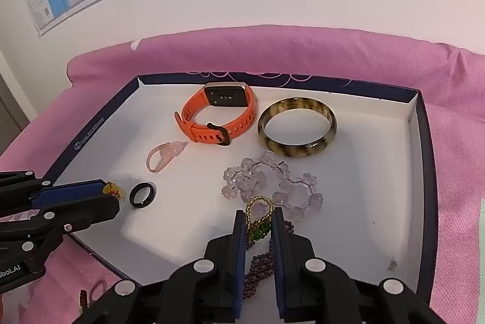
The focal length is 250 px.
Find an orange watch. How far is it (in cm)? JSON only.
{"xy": [219, 93], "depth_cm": 22.8}
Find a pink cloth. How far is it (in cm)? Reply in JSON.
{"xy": [470, 91], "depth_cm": 18.7}
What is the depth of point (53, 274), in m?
0.14
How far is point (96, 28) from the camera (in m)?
0.38
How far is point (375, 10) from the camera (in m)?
0.21
